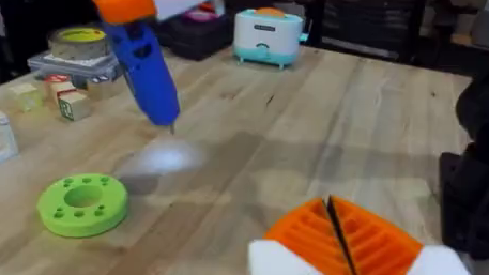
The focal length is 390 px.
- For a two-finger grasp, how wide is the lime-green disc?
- 8.6cm wide.
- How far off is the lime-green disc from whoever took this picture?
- Approximately 42.1cm.
